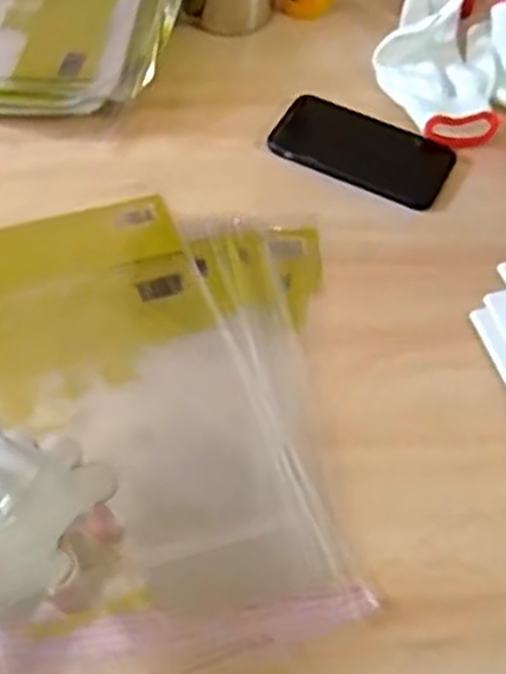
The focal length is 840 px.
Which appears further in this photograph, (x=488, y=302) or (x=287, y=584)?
(x=488, y=302)

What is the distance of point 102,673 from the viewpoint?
47.4 cm

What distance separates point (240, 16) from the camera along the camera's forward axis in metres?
0.818

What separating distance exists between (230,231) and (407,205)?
0.506 feet

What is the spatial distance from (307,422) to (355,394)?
0.137ft

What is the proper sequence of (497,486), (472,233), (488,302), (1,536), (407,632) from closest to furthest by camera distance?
(1,536) → (407,632) → (497,486) → (488,302) → (472,233)

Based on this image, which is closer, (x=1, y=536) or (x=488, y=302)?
(x=1, y=536)

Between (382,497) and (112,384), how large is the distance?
0.204 meters

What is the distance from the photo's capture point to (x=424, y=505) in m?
0.554

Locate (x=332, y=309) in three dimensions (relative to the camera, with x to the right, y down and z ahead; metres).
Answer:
(0.060, -0.020, 0.648)

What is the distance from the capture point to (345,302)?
65.2 cm

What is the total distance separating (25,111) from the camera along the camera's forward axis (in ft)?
2.357

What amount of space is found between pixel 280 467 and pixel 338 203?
24.7 centimetres

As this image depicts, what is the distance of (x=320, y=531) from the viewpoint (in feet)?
1.780

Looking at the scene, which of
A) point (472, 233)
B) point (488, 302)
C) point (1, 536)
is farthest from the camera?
point (472, 233)

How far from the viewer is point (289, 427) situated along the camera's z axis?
0.590 meters

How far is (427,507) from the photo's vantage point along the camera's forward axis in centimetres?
55.4

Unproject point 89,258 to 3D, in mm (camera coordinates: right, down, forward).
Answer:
(-127, -60, 664)

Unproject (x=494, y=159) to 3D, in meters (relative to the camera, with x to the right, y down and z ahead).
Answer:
(0.202, -0.147, 0.744)

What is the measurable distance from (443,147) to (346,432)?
0.961 feet

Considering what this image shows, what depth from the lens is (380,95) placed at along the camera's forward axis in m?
0.786

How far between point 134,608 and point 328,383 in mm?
213

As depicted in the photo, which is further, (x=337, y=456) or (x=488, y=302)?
(x=488, y=302)
